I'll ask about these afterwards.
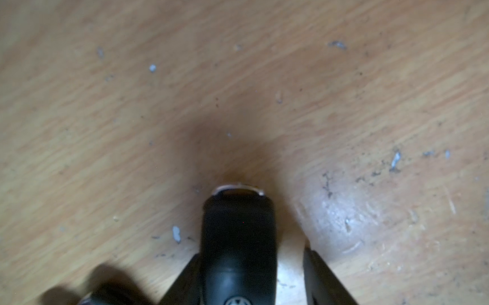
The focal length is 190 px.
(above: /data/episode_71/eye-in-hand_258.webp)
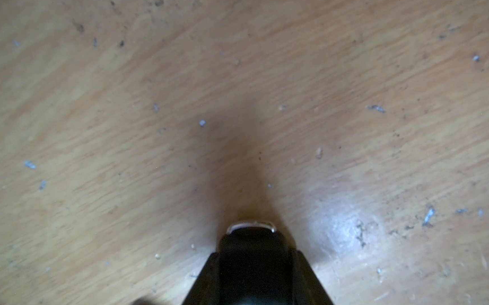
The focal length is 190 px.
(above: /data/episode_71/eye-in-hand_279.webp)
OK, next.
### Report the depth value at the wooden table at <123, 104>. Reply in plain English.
Its depth is about 9.3 centimetres.

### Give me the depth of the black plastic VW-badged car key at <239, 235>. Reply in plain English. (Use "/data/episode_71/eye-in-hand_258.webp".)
It's 7.6 centimetres away.

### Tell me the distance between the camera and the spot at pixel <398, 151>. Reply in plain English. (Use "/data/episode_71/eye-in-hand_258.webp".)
It's roughly 8.5 centimetres from the lens.

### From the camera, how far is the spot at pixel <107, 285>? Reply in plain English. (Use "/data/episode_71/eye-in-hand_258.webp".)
Estimated at 10.1 centimetres.

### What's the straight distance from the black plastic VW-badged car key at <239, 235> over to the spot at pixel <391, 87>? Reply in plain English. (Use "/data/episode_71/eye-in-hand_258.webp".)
~8.8 centimetres

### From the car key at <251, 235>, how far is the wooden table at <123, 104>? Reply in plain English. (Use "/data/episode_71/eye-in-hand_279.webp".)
That's roughly 8.4 centimetres.

